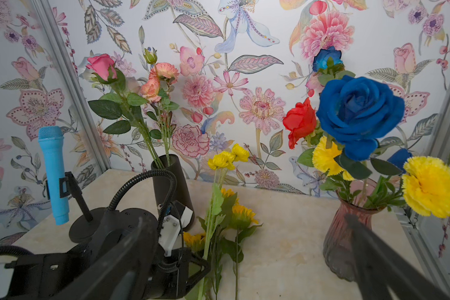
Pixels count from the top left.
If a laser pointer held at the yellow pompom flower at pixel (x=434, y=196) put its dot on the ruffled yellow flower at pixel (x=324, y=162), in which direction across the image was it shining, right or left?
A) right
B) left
B
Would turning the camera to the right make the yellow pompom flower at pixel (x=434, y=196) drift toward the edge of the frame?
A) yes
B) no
B
